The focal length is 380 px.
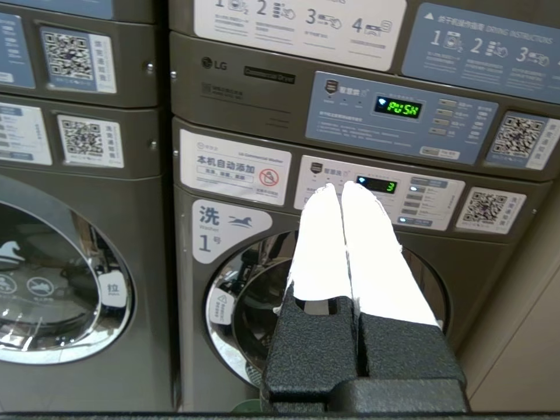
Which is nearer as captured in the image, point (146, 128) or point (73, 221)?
point (146, 128)

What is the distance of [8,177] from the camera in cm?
72.4

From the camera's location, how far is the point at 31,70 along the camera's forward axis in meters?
0.61

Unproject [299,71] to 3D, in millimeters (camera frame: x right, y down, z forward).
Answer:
(29, -202, 557)

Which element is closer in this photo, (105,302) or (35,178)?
(35,178)

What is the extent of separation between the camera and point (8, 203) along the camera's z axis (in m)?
0.76

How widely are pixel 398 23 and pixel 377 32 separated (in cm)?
3.0

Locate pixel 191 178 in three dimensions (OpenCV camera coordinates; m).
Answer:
(-0.157, -0.056, 0.690)

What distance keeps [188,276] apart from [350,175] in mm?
417

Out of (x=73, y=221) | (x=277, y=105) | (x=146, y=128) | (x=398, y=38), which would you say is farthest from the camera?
(x=73, y=221)

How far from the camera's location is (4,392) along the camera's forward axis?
1092 mm

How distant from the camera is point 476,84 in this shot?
0.54 meters

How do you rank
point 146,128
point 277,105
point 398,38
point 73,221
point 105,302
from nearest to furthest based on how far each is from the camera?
point 398,38, point 277,105, point 146,128, point 73,221, point 105,302

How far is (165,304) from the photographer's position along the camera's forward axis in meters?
0.93

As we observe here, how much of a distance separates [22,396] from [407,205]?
45.37 inches

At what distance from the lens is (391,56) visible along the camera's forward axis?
0.53 metres

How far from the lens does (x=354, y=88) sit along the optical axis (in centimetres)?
55.8

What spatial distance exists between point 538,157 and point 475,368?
599mm

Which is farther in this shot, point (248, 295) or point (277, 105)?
point (248, 295)

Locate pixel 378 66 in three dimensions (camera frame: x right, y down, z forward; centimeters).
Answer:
(14.0, -20.6, 53.7)

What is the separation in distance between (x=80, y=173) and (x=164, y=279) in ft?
0.98

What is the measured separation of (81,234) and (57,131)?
22.3cm

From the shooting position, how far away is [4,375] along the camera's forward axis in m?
1.05
